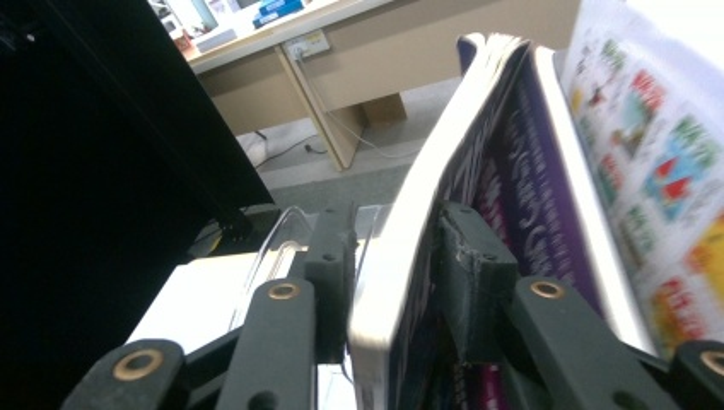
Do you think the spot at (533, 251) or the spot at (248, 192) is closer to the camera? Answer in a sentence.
Weighing the spot at (533, 251) against the spot at (248, 192) for camera distance, the nearer is the spot at (533, 251).
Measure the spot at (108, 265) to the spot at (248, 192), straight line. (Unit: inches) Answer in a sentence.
The spot at (108, 265) and the spot at (248, 192) are 22.3 inches apart.
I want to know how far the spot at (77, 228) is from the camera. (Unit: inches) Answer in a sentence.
Looking through the camera, the spot at (77, 228) is about 47.4 inches away.
